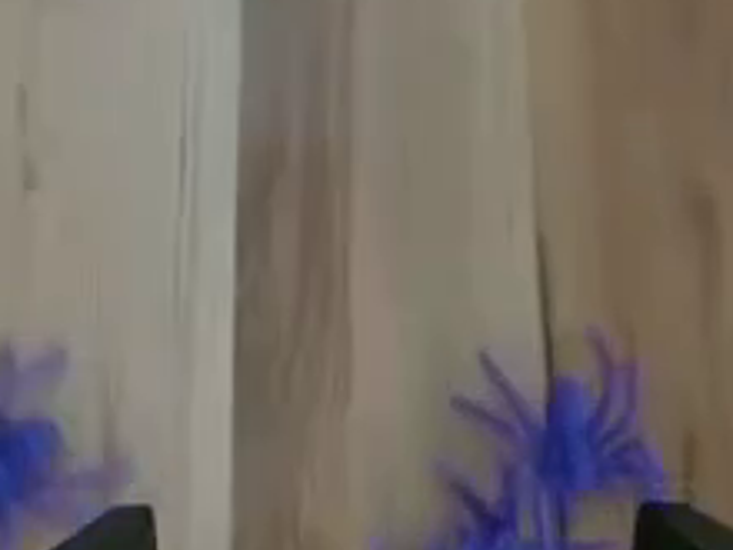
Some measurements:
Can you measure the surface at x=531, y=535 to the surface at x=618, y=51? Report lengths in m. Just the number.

0.075

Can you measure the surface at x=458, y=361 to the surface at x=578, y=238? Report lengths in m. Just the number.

0.026

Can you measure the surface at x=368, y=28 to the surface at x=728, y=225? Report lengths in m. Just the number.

0.061

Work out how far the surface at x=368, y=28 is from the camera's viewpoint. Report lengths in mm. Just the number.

169

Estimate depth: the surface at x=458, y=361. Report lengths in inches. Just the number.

6.0

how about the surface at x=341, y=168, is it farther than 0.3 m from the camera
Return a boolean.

False

